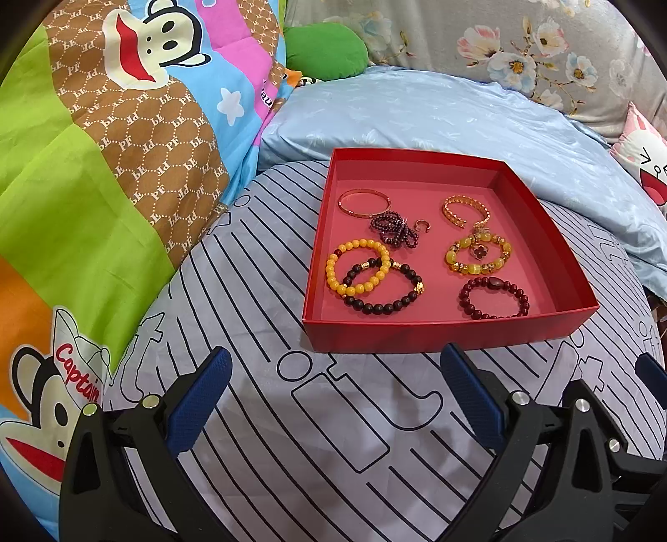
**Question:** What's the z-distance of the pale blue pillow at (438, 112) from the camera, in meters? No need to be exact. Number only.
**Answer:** 0.43

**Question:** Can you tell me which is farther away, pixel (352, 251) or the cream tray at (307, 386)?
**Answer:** no cream tray visible

